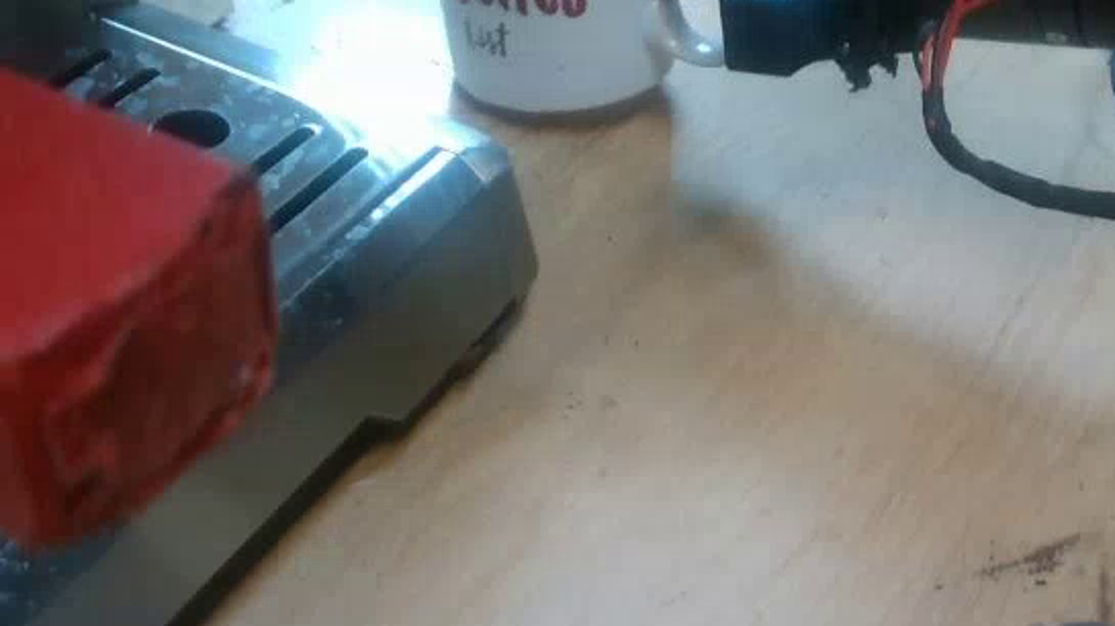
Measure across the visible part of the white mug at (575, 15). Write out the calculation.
Physical span: about 7.8 cm
Opposite edges: (444, 15), (684, 15)
Apparent span = 684 - 444 = 240 px
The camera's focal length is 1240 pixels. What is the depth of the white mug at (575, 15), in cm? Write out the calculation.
Distance = focal length * physical span / apparent span = 1240 * 7.8 / 240 = 40.3 cm
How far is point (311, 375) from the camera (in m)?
0.270
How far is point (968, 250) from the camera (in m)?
0.400
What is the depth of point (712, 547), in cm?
30.3
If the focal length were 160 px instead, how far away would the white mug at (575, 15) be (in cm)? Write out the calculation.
Distance = focal length * physical span / apparent span = 160 * 7.8 / 240 = 5.2 cm
